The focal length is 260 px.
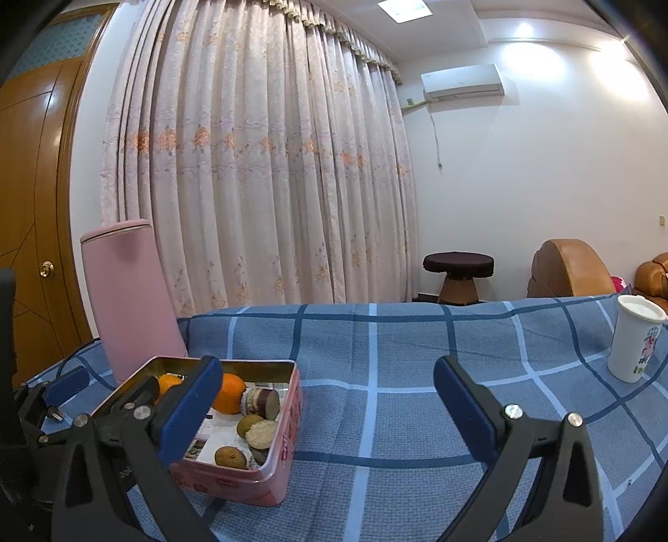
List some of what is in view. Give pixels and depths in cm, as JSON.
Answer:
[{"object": "blue cloth", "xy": [376, 417], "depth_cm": 22.9}]

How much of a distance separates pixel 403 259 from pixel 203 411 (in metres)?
2.33

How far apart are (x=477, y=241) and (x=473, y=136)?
1.04 meters

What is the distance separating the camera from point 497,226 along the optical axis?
6.516 ft

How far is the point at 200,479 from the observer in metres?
0.13

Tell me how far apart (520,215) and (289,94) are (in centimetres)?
217.3

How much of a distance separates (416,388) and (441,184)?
2.47m

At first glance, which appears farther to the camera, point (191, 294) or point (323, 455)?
point (191, 294)

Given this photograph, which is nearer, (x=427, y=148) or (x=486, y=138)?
(x=486, y=138)

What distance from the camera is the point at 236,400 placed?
234 millimetres

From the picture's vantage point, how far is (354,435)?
208 mm

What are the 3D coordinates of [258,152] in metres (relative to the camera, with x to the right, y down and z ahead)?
(-0.333, -0.655, 1.108)

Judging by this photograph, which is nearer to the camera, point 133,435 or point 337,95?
point 133,435

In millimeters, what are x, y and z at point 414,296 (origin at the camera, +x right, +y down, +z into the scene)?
(905, 111, 2518)

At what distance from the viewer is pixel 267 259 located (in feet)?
4.06

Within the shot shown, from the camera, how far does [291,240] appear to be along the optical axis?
133.2cm

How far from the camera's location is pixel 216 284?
1.02 metres

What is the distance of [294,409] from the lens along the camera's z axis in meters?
0.22
